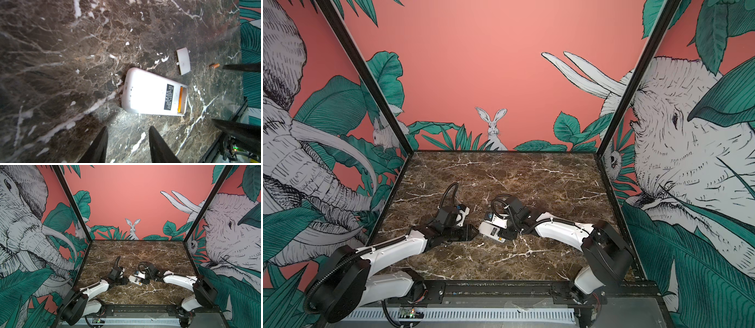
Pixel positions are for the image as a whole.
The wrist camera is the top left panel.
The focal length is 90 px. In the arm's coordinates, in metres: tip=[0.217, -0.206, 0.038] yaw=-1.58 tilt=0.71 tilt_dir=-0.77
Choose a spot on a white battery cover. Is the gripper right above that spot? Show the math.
White battery cover: at (183, 60)
Spot straight below the gripper: (115, 121)
Offset right in the picture ≈ 0.144 m
Offset up in the picture ≈ 0.087 m
Picture right, in the arm's axes = (cos(yaw), sin(yaw)) = (cos(-1.58), sin(-1.58)) = (-0.009, -1.000)
Picture up, in the arm's axes = (-sin(yaw), cos(yaw)) = (1.000, -0.009)
Move = offset right · picture right + offset up · picture up = 0.144 · (-0.009, -1.000) + 0.087 · (1.000, -0.009) = (0.086, -0.145) m
New position = tip + move = (0.217, -0.206) + (0.086, -0.145) = (0.303, -0.351) m
Length of the move = √(0.086² + (-0.145)²) = 0.169 m
Lined up (within 0.02 m)? 0.169 ≥ 0.02, so no
